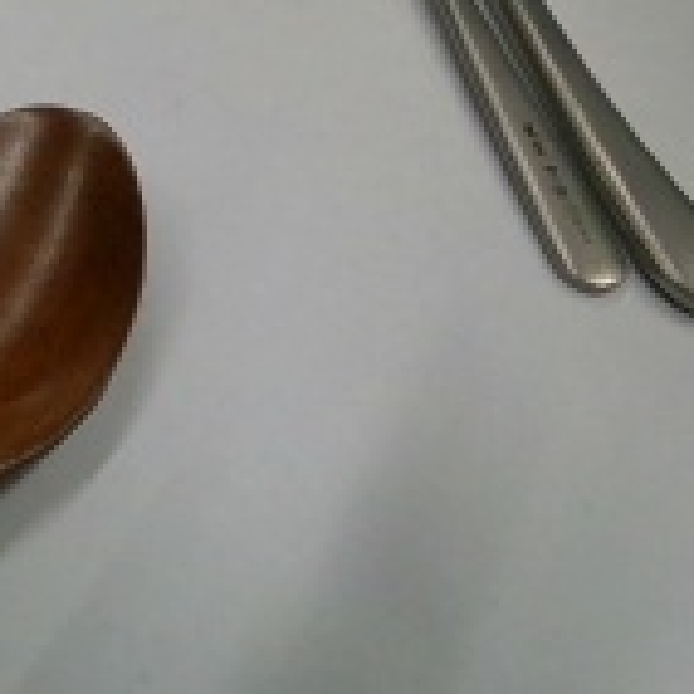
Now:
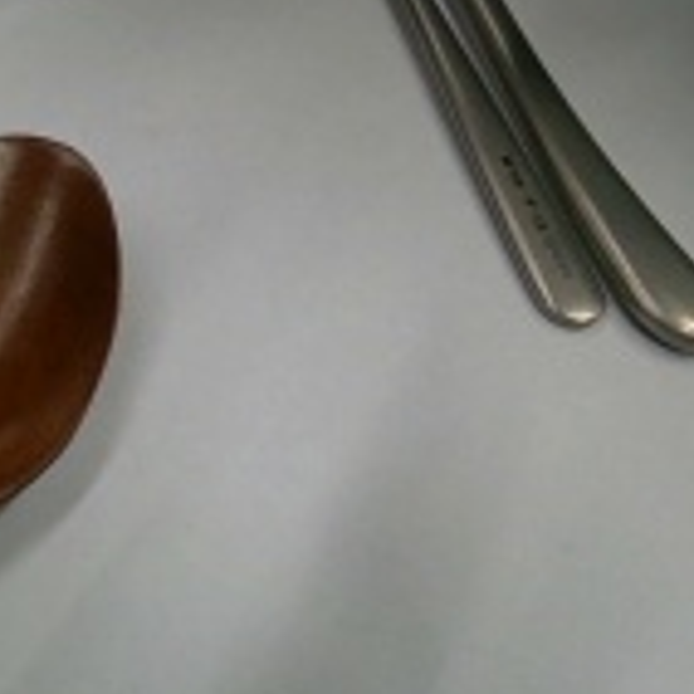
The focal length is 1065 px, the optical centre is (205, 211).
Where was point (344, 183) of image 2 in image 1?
[366, 152]
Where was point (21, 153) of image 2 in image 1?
[47, 123]
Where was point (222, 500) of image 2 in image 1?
[246, 461]
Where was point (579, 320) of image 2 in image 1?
[600, 285]
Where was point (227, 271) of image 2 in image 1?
[250, 238]
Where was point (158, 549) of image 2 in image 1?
[184, 508]
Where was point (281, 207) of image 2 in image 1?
[303, 176]
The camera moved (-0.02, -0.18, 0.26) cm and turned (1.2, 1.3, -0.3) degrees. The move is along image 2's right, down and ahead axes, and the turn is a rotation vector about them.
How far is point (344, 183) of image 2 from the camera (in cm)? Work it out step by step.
Same point in image 1: (366, 152)
Lens distortion: small
With the camera's turn undone = (366, 152) rotated by (-1.2, -1.3, 0.3) degrees = (341, 175)
Parallax in y = 175 - 183 = -8 px, too small to triangulate
Estimated depth ~ 20.6 cm
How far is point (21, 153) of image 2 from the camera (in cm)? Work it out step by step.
Same point in image 1: (47, 123)
Lens distortion: small
With the camera's turn undone = (47, 123) rotated by (-1.2, -1.3, 0.3) degrees = (23, 144)
Parallax in y = 144 - 153 = -9 px, too small to triangulate
Estimated depth ~ 16.9 cm
